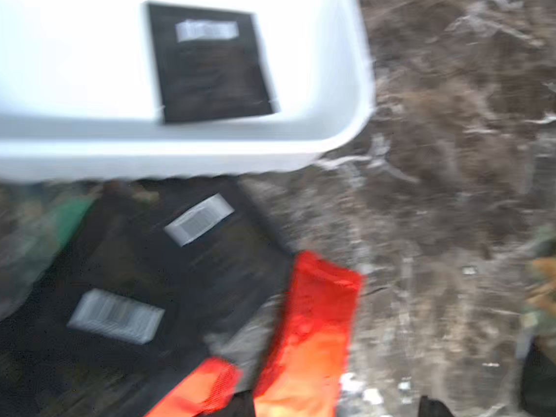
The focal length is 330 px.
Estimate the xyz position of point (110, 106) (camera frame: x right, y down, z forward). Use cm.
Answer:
(-10.3, -6.0, 24.1)

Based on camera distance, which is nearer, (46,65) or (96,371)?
(96,371)

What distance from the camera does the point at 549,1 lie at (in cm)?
42.5

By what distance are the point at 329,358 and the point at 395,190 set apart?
14.5 cm

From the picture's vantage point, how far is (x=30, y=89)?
234 mm

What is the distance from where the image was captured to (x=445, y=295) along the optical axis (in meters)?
0.26

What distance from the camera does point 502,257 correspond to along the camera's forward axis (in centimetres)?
28.4

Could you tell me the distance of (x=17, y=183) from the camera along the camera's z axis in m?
0.22

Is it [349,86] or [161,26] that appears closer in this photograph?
[349,86]

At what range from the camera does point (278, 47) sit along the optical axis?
283 mm

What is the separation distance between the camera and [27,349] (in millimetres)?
176

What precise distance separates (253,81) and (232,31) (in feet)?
0.14

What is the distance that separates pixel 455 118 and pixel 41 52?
0.33 m

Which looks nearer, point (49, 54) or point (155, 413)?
point (155, 413)

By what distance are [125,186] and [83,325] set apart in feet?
0.26

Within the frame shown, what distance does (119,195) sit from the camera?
8.62 inches

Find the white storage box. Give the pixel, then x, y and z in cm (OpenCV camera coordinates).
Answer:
(331, 70), at (4.0, -9.1, 23.6)

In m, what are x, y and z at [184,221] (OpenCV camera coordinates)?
(-0.055, 0.008, 0.221)
